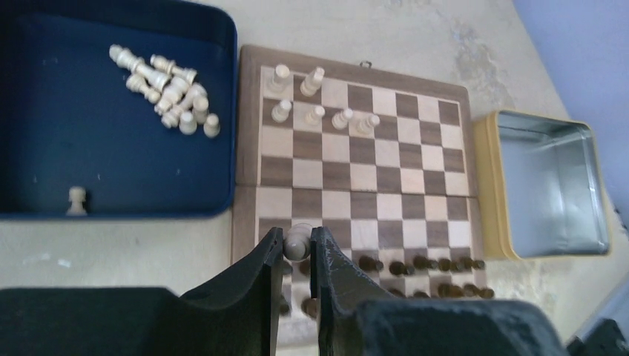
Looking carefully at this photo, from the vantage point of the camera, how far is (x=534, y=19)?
0.533 meters

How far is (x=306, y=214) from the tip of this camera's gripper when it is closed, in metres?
0.158

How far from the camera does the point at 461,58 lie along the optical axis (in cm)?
45.3

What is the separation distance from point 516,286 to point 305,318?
0.986 feet

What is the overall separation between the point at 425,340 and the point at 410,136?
0.355 meters

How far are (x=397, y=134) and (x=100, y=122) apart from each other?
29.3cm

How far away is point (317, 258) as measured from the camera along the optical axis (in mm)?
104

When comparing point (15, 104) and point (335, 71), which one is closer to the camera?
point (15, 104)

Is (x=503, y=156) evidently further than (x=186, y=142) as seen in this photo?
Yes

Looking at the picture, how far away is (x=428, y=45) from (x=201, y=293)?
45.5 cm

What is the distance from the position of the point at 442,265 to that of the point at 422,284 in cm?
3.1

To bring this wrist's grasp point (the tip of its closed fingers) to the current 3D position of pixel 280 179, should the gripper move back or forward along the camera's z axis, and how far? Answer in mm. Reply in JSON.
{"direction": "forward", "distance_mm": 155}

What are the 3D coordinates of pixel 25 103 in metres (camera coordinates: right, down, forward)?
(-0.245, -0.065, 0.263)

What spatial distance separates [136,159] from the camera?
285 millimetres

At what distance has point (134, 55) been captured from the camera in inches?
11.31

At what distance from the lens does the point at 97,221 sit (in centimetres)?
26.8

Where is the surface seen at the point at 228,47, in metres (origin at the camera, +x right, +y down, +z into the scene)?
(-0.091, -0.134, 0.319)

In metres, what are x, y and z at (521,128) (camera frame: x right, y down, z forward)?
(0.284, -0.074, 0.445)

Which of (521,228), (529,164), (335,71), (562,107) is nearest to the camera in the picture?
(335,71)

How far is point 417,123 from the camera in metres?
0.373

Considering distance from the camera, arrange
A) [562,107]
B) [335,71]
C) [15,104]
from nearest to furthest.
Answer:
[15,104], [335,71], [562,107]

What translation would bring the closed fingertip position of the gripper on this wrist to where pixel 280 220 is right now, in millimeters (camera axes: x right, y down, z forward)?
(-28, 12, 148)

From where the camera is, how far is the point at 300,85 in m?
0.328

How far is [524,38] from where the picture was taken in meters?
0.514

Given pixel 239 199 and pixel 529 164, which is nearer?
pixel 239 199

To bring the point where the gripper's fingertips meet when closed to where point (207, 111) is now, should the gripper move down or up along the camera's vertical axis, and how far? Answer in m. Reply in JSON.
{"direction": "up", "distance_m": 0.090}

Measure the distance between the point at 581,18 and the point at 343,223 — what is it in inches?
20.22
